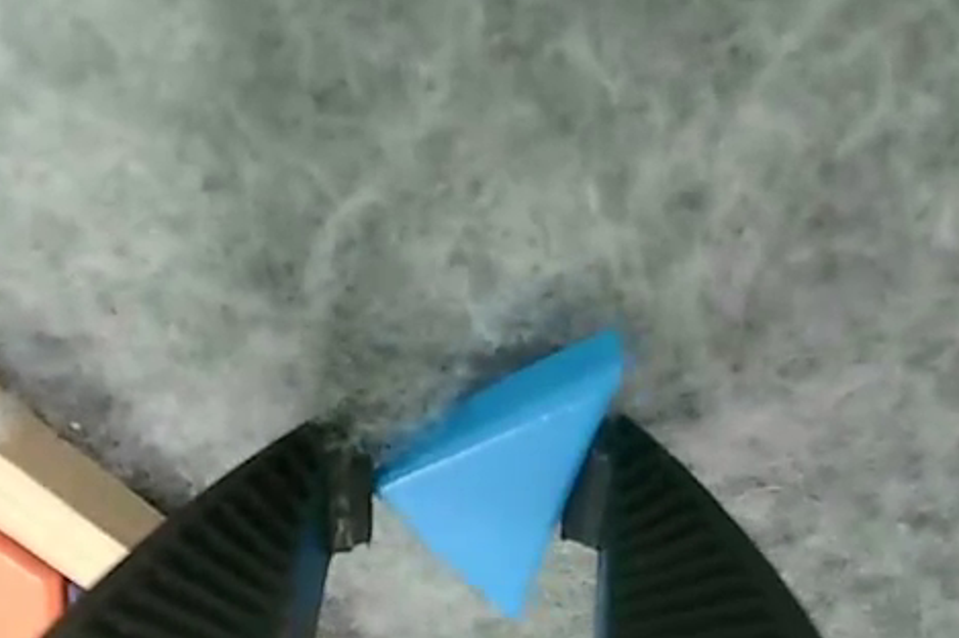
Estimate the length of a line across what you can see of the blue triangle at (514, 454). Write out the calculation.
Actual size ~ 1.8 cm
Edges: (439, 422), (576, 481)
Size in pixels = sqrt((576 - 439)**2 + (481 - 422)**2) = 149 px
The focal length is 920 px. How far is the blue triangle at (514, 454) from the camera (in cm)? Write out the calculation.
Depth = focal length * actual size / size in pixels = 920 * 1.8 / 149 = 11.1 cm
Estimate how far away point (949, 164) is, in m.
0.099
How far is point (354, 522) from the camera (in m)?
0.110
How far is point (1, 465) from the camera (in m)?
0.109
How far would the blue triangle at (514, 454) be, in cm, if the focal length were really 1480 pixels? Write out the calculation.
Depth = focal length * actual size / size in pixels = 1480 * 1.8 / 149 = 17.9 cm
